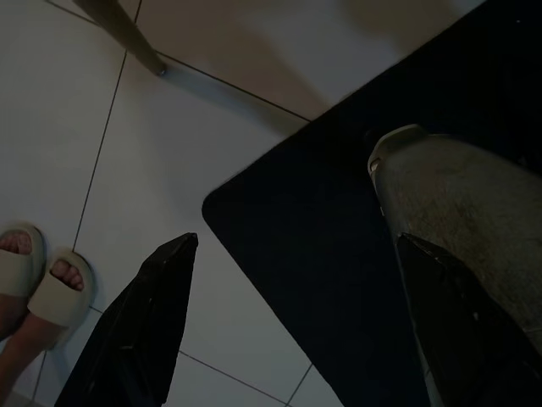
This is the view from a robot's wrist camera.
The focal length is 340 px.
distance camera the point at column 328, row 259
Answer: 556 millimeters
distance camera the point at column 74, row 171
Answer: 555 millimeters
distance camera the point at column 271, row 125
Answer: 510 millimeters
distance camera the point at column 128, row 61
Answer: 497 millimeters
distance camera the point at column 141, row 382
Answer: 70 millimeters
distance camera the point at column 126, row 31
Answer: 361 millimeters
